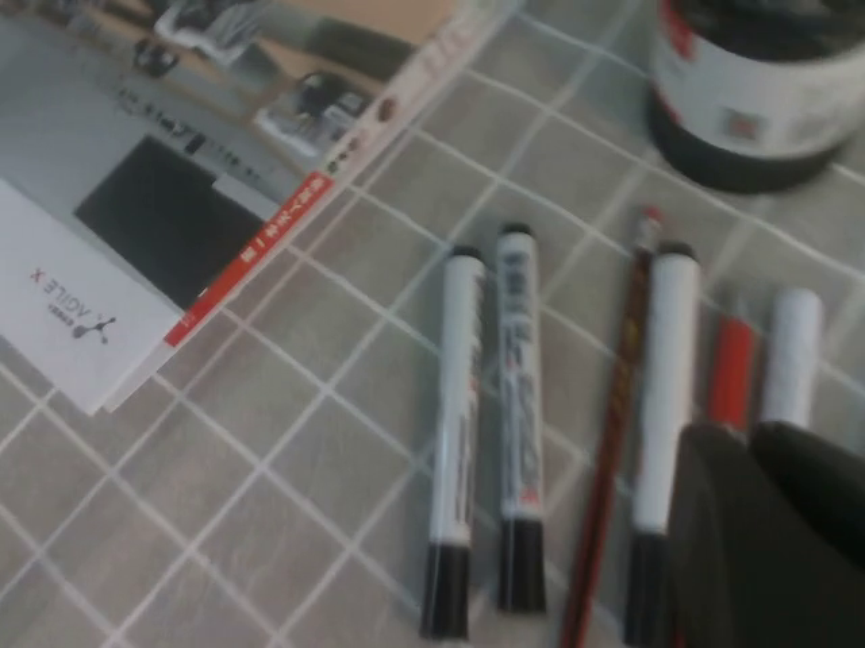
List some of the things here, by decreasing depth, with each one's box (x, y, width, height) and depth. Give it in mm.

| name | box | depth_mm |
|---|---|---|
| white marker pen | [624, 242, 76, 405] | 312 |
| white marker pen | [760, 288, 63, 141] | 301 |
| brown pencil | [558, 208, 103, 440] | 283 |
| white marker pen | [420, 247, 65, 393] | 276 |
| white marker pen | [497, 224, 49, 389] | 276 |

